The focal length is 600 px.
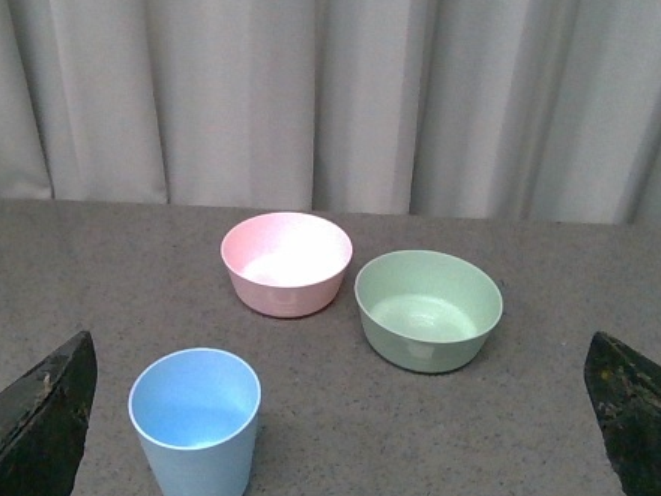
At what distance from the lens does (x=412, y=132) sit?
0.650 metres

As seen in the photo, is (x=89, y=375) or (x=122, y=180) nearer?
(x=89, y=375)

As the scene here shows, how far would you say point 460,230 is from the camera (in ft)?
2.227

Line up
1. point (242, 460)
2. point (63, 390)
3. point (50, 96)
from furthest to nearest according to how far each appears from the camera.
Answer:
1. point (50, 96)
2. point (242, 460)
3. point (63, 390)

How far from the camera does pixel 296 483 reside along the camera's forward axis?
401mm

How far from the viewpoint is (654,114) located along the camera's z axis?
639 mm

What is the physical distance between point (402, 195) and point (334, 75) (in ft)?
0.518

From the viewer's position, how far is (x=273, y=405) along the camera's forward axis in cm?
45.5

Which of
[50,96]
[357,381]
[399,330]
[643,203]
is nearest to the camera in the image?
[357,381]

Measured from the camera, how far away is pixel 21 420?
0.074 metres

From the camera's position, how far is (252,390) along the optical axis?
1.215ft

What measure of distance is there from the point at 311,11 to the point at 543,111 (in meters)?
0.288

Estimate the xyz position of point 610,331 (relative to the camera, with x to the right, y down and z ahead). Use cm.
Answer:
(24.3, 7.2, 54.6)

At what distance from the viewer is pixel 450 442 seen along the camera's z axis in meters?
0.435

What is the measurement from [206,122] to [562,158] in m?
0.410

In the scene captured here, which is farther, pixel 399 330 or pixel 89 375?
pixel 399 330

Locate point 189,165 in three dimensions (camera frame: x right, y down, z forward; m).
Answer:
(-0.163, -0.096, 0.677)

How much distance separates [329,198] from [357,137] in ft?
0.305

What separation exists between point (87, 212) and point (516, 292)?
0.474 metres

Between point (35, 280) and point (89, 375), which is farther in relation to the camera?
point (35, 280)

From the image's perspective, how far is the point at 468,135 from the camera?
673mm

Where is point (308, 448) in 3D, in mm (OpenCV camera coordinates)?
(-16, 139, 424)

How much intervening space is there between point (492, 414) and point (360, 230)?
0.878ft
